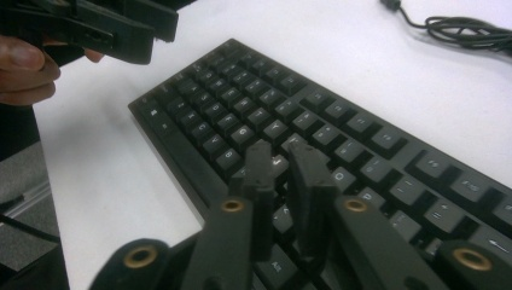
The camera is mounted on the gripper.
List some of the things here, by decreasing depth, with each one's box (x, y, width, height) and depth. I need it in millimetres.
coiled black cable: [382, 0, 130, 57]; 230 mm
black keyboard: [129, 40, 383, 250]; 206 mm

